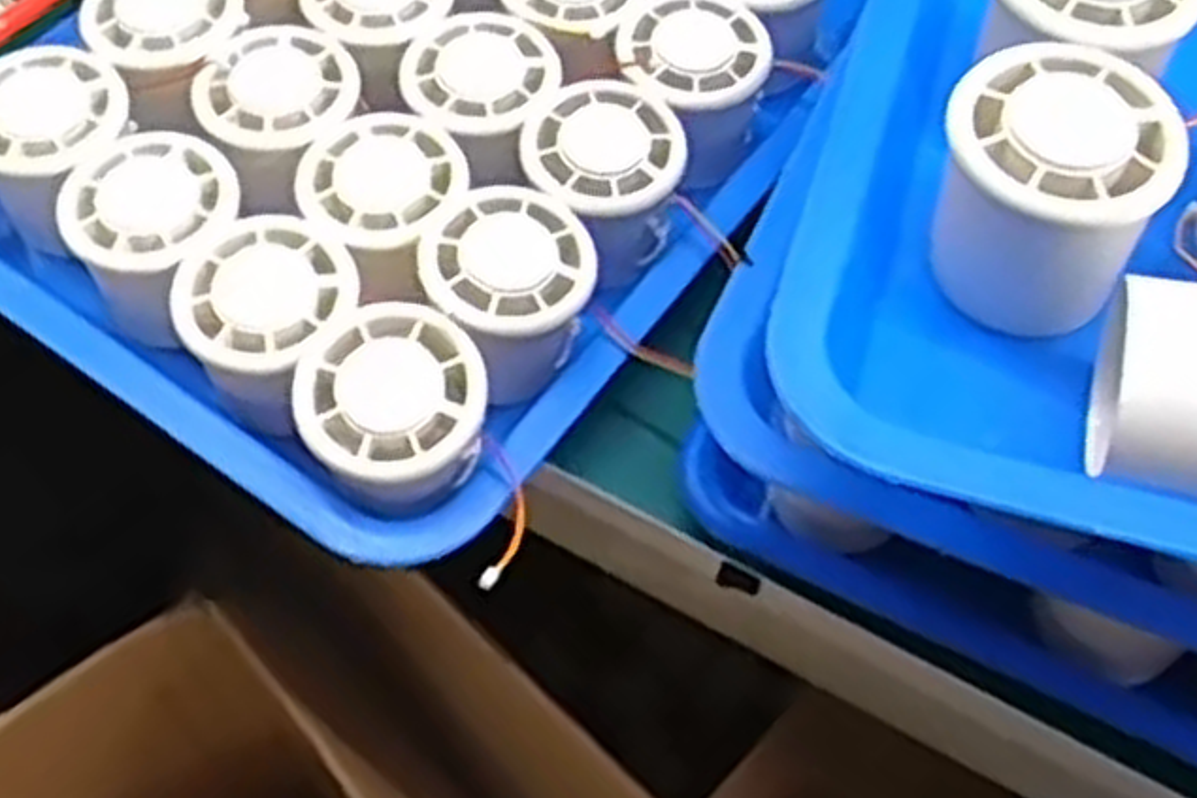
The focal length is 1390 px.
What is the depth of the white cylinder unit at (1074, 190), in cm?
35.9
